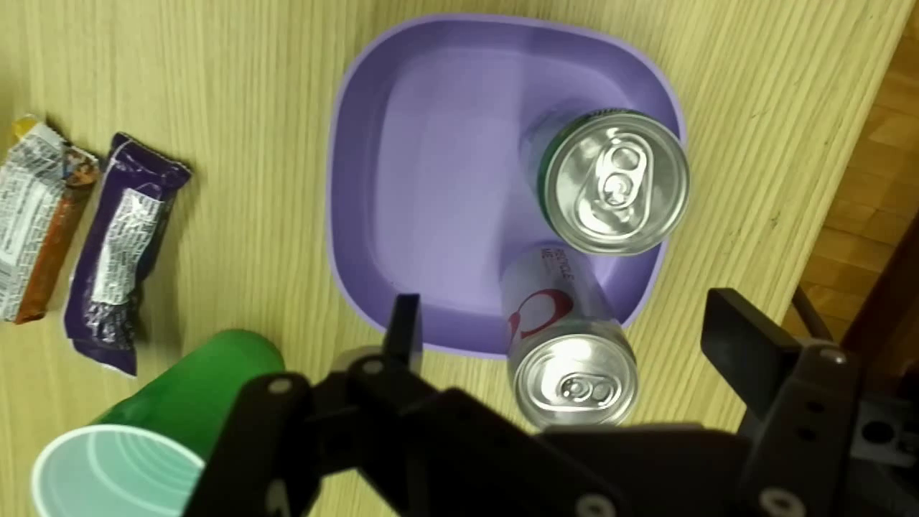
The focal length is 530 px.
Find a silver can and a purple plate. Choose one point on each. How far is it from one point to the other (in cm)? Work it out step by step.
Silver can: pixel (572, 368), depth ~ 21.4 cm
Purple plate: pixel (454, 81), depth ~ 28.6 cm
Difference across the image ~ 14.9 cm
Depth difference = 28.6 - 21.4 = 7.2 cm
Total distance = sqrt(difference across the image**2 + depth difference**2) = sqrt(14.9**2 + 7.2**2) = 16.5 cm
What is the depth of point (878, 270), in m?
1.174
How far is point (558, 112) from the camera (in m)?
0.289
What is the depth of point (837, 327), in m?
1.227
